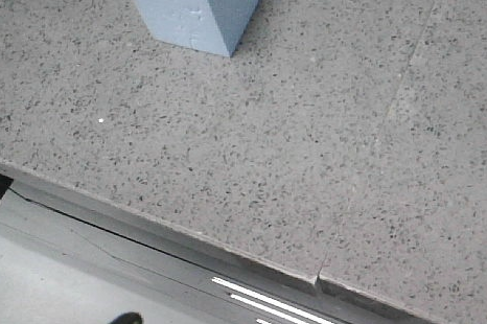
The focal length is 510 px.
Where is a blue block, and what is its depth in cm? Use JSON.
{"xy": [192, 7], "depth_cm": 31.8}
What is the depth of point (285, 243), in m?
0.30
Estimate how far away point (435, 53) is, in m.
0.34
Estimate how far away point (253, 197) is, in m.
0.31
